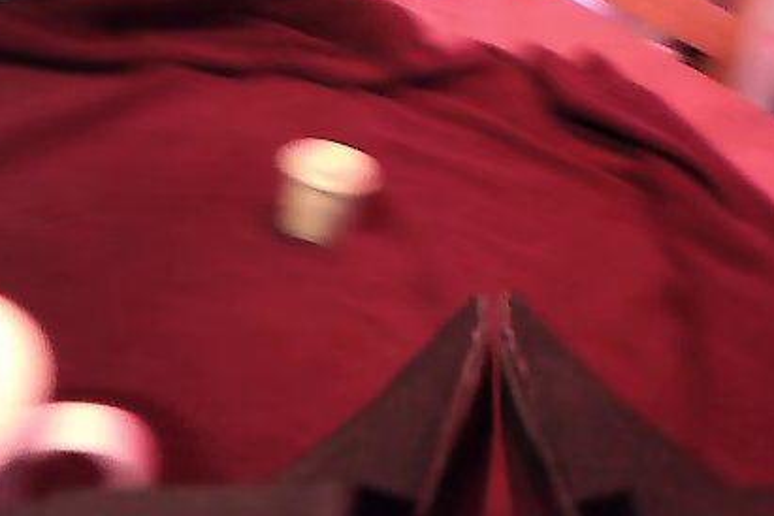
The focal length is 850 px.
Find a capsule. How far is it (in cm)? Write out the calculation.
Position in the image: (324, 189)
Edges: (327, 140), (327, 245)
Apparent span = 245 − 140 = 105 px
Actual span ≈ 5.1 cm
Distance = focal length × actual span ÷ apparent span = 850 × 5.1 ÷ 105 = 41.3 cm
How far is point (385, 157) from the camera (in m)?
0.49
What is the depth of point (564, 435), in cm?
8.5
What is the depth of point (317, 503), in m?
0.05
